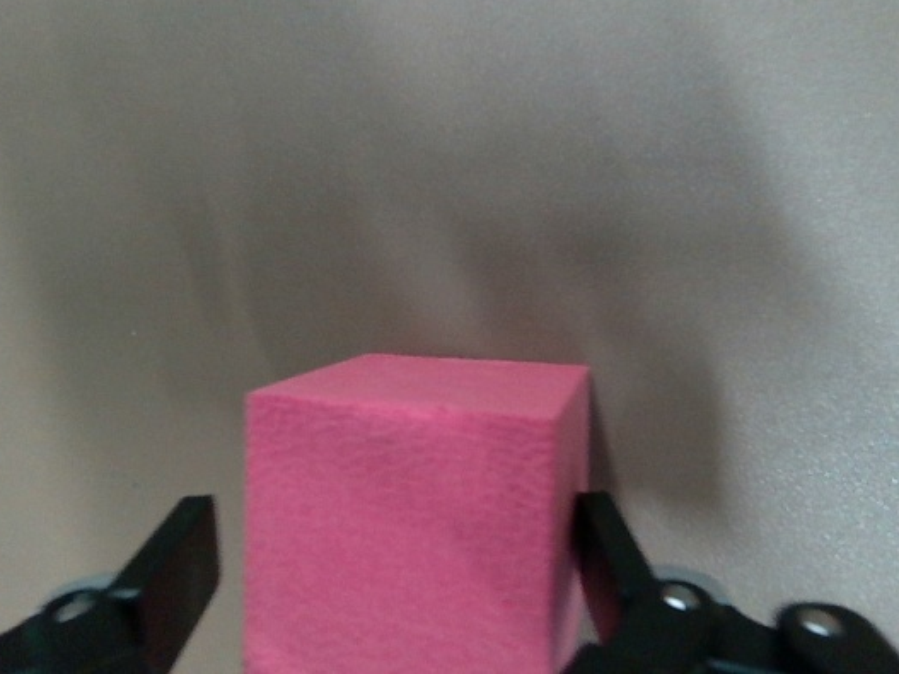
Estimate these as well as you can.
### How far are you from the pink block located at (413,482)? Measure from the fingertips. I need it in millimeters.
61 mm

